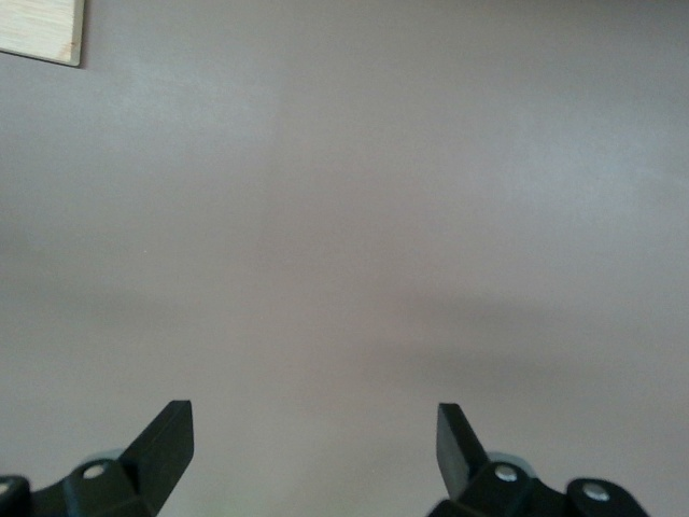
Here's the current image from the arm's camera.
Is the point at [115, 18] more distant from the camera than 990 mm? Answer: No
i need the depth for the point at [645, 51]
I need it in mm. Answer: 498
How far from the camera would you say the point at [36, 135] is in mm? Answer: 498
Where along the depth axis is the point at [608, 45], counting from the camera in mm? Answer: 495
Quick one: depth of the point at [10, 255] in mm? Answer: 525
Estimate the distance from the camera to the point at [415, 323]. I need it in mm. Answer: 555
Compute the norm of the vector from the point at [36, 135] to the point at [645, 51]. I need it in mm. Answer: 742
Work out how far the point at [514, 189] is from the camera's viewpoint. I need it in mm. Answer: 525
